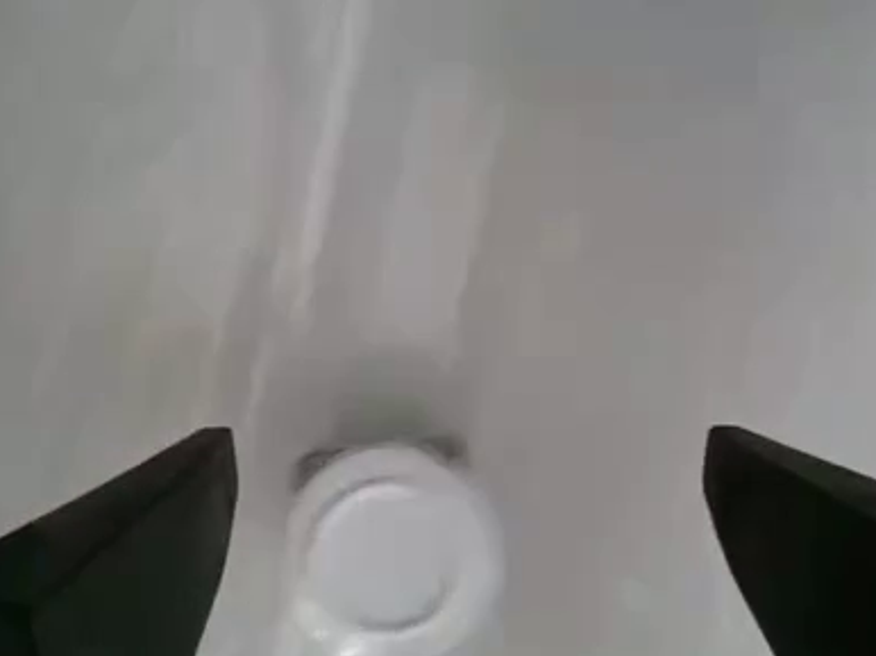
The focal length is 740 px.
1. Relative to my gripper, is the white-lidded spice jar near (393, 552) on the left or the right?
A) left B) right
A
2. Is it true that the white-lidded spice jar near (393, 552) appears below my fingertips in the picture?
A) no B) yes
B
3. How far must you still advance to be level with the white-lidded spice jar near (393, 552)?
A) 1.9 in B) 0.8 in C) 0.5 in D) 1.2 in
D
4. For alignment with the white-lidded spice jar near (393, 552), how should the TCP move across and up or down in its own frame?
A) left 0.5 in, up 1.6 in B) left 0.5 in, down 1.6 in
B
